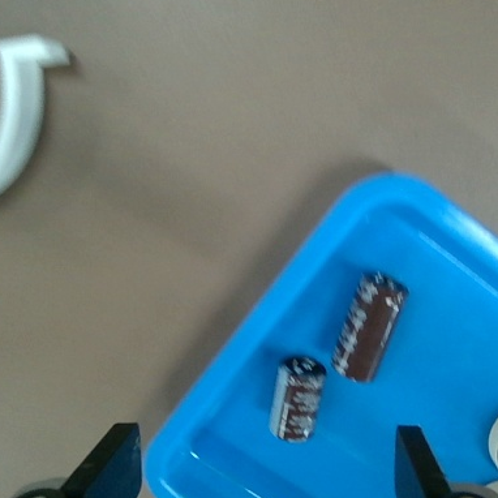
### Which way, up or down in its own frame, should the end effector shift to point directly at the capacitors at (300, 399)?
Down

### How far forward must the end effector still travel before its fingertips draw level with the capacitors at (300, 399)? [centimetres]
Roughly 14.4 cm

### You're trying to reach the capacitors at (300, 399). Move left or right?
Right

